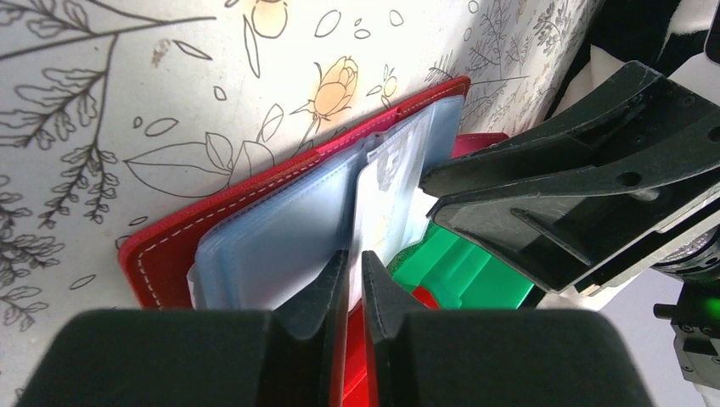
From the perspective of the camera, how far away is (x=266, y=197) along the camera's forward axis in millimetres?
102

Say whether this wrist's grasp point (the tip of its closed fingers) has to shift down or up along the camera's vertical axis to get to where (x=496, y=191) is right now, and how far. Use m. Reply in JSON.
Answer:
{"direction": "up", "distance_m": 0.026}

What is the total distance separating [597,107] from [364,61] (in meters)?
0.13

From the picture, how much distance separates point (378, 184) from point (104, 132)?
93 millimetres

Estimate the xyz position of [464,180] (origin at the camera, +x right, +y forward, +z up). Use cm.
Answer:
(5.3, 18.7, 1.4)

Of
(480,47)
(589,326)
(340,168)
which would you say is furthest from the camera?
(480,47)

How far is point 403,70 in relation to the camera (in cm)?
13.2

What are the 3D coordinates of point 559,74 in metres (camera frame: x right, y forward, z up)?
(0.198, 0.362, 0.134)

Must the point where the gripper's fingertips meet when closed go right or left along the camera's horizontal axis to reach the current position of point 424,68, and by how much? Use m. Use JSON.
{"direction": "right", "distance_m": 0.027}

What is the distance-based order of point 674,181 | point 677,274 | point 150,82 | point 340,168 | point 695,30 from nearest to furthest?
1. point 150,82
2. point 340,168
3. point 674,181
4. point 677,274
5. point 695,30

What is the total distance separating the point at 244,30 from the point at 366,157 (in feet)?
0.20

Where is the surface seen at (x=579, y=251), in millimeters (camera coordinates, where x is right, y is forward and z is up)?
(101, 167, -20)

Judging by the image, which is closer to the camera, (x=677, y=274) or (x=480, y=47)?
(x=480, y=47)

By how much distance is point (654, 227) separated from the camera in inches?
6.03

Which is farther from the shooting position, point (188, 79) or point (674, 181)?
point (674, 181)

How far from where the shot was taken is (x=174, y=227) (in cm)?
8.4

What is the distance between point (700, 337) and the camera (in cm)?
21.6

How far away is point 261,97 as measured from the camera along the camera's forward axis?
0.288 feet

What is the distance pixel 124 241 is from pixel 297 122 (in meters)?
0.05

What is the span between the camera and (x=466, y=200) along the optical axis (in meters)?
0.16

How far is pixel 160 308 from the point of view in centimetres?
9.0

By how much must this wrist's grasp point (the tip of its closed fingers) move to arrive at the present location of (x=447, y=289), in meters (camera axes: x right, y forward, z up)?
(0.053, 0.070, -0.031)

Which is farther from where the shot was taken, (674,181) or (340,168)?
(674,181)

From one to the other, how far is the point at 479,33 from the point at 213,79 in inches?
5.34

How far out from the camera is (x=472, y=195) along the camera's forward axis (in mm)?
159

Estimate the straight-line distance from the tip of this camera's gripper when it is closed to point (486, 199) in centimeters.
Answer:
6.0

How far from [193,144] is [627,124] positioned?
0.20m
